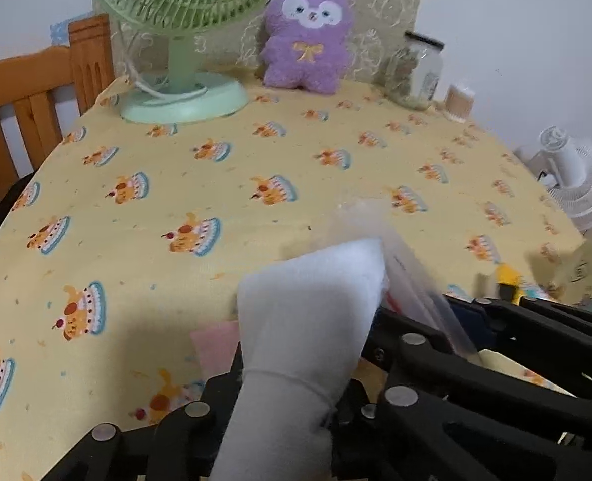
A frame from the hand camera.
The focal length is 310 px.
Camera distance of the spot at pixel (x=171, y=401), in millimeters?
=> 119
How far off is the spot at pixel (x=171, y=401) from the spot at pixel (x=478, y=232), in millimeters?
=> 273
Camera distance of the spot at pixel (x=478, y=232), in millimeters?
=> 250
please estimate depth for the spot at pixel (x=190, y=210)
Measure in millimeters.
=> 211
